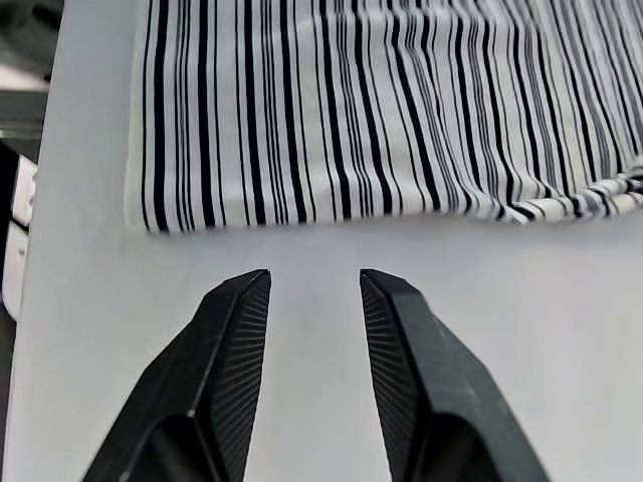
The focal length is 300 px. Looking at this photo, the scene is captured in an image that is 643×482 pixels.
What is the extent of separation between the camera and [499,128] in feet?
0.57

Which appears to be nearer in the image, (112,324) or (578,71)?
(112,324)

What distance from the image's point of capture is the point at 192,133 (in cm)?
15.2

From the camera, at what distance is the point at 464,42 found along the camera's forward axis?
0.569ft

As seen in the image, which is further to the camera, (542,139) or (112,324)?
(542,139)

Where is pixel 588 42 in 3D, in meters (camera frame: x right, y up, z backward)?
(0.170, 0.137, -0.188)

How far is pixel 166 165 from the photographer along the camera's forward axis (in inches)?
5.86

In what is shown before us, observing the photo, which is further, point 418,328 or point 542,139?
point 542,139

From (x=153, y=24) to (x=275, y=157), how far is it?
0.09 meters

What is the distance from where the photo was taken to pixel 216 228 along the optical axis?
0.496ft

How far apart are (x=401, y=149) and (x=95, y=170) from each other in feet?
0.50

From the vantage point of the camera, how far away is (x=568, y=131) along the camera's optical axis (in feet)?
0.59

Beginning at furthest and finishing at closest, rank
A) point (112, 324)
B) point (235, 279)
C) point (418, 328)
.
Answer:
1. point (112, 324)
2. point (235, 279)
3. point (418, 328)

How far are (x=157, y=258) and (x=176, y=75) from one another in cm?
9.3

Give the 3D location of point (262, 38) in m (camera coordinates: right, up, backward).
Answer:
(-0.030, 0.115, -0.160)

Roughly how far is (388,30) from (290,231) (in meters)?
0.12

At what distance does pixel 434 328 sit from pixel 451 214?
11.8cm

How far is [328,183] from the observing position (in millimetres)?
151

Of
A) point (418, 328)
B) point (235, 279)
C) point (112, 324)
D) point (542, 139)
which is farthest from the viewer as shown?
point (542, 139)

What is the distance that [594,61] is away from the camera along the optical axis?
0.614 ft

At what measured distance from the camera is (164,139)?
151 mm

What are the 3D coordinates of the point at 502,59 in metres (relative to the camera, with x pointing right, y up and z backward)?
(0.107, 0.117, -0.178)

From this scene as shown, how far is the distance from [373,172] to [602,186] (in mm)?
136
